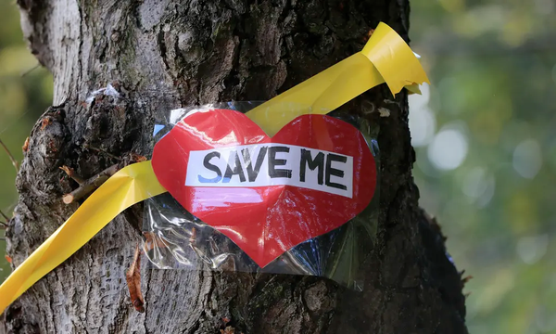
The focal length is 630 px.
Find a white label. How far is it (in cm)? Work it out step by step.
Position in the image: (272, 168)
Edges: (187, 164), (352, 172)
Size in pixels = √((352 - 187)² + (172 - 164)²) = 165 px
Real size ≈ 21.0 cm
Distance = focal length · real size / size in pixels = 630 · 21.0 / 165 = 80.2 cm
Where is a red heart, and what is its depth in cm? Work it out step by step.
Position in the image: (265, 204)
Edges: (152, 163), (372, 193)
Size in pixels = √((372 - 152)² + (193 - 163)²) = 222 px
Real size ≈ 28.4 cm
Distance = focal length · real size / size in pixels = 630 · 28.4 / 222 = 80.6 cm
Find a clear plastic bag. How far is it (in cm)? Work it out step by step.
Position in the image: (217, 245)
Edges: (146, 200), (376, 211)
Size in pixels = √((376 - 146)² + (211 - 200)²) = 230 px
Real size ≈ 29.7 cm
Distance = focal length · real size / size in pixels = 630 · 29.7 / 230 = 81.4 cm
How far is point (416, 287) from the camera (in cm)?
92.1
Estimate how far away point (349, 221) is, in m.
0.817
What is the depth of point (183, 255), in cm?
80.8
